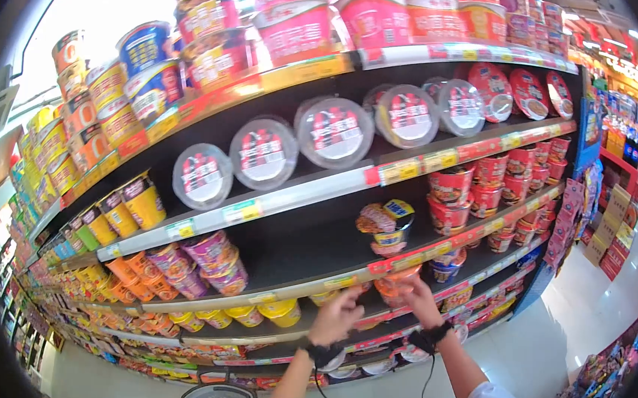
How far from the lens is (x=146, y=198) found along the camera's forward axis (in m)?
0.440

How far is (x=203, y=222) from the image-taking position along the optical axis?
1.455 ft

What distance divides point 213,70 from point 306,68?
6.54 inches

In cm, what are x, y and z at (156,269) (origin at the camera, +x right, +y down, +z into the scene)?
(-50.0, 21.2, 54.5)

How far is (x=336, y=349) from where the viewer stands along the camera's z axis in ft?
1.266

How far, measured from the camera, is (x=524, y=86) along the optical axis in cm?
46.0

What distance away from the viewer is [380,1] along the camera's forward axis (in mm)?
282

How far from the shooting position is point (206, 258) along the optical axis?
507 millimetres

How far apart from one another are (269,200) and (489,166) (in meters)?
0.567

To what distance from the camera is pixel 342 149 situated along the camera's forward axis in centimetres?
45.1

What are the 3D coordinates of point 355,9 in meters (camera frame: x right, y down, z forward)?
(0.058, -0.326, 0.289)

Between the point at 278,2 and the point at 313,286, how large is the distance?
25.03 inches

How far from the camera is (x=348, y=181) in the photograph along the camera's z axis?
0.434 metres

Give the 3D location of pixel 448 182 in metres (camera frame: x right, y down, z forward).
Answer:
(0.307, -0.039, 0.485)

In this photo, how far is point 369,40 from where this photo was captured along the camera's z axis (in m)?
0.325
